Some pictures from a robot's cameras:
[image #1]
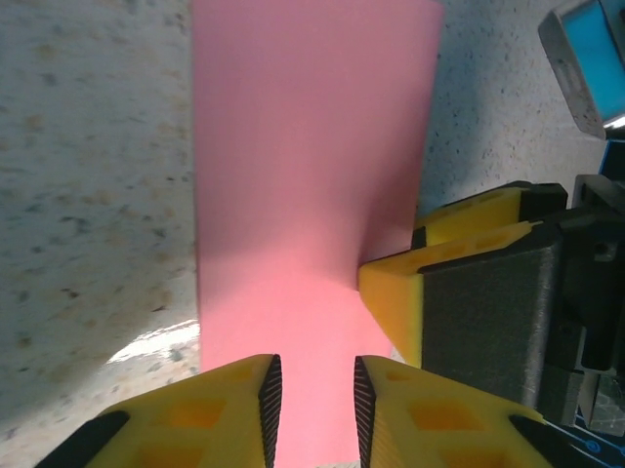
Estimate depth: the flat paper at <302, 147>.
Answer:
Approximately 0.119 meters
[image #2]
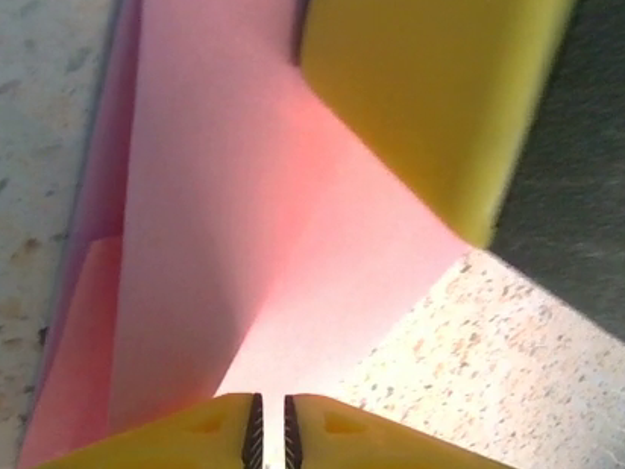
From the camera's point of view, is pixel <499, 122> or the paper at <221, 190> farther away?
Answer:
The paper at <221, 190>
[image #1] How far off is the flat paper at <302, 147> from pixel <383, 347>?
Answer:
Approximately 0.117 meters
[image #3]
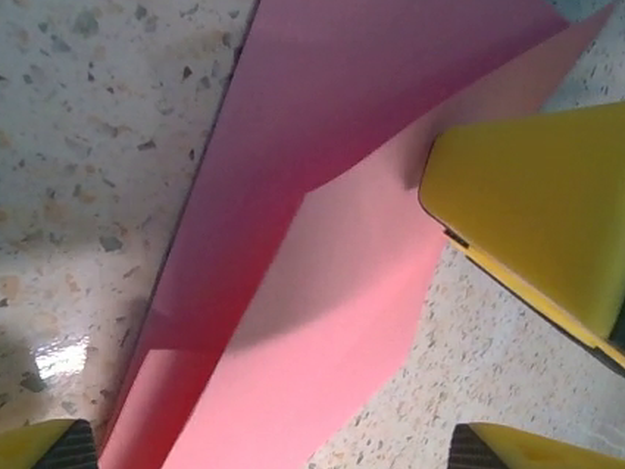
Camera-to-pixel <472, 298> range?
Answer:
Approximately 0.199 meters
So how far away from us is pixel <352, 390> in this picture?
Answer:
Approximately 0.160 meters
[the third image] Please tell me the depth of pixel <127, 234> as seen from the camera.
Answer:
Approximately 0.096 meters
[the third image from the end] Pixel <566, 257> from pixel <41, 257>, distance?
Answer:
Approximately 0.126 meters
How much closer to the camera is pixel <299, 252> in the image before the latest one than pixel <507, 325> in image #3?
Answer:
0.120 meters
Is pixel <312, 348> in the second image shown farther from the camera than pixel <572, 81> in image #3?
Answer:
No
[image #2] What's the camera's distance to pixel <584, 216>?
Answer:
Approximately 0.069 meters
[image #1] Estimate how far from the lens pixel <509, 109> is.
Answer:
Approximately 0.228 meters
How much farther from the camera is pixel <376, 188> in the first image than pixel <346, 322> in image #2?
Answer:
0.025 meters
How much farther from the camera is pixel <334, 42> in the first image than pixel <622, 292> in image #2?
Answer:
0.044 meters
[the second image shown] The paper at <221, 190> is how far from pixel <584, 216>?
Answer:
Approximately 0.050 meters
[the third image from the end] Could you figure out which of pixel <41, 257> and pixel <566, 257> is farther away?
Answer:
Pixel <566, 257>
